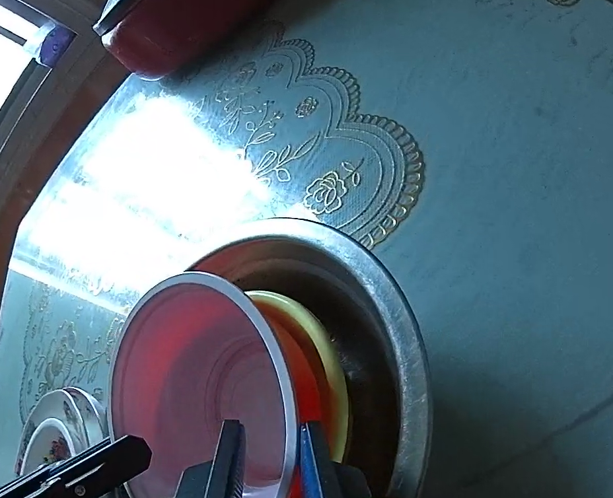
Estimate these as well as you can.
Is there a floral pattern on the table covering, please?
Yes, the table covering has a floral pattern on it.

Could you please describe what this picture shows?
A gripper is at a reddish bowl with a pale rim, beside a yellow-rimmed bowl in a metal basin, on a table with a floral-patterned covering, with some patterned dishes to the left and a dark red object at the top.

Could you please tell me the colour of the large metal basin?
Silver

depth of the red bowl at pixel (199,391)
164 millimetres

